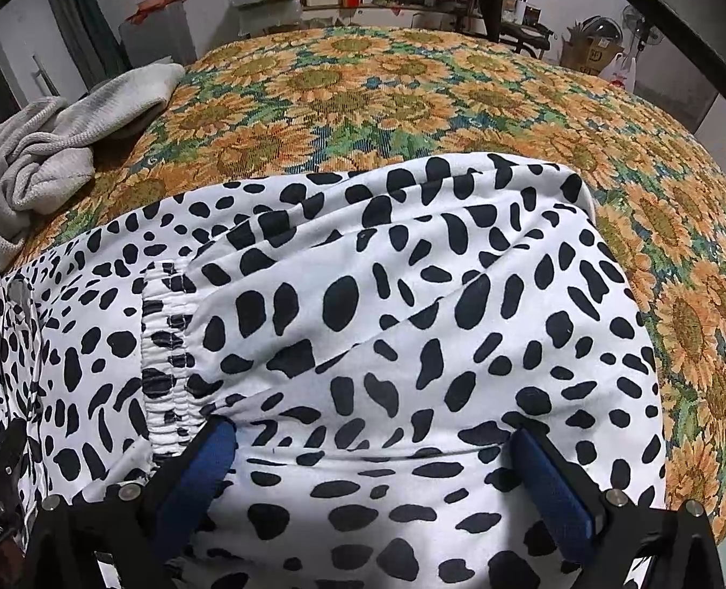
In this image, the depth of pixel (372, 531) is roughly 0.08 meters.
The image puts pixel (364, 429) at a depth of 0.10 meters.
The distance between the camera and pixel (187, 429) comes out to 0.10 meters.
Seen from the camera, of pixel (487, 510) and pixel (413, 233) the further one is pixel (413, 233).
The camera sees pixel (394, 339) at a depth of 0.11 meters.
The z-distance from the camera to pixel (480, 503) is 0.08 meters.
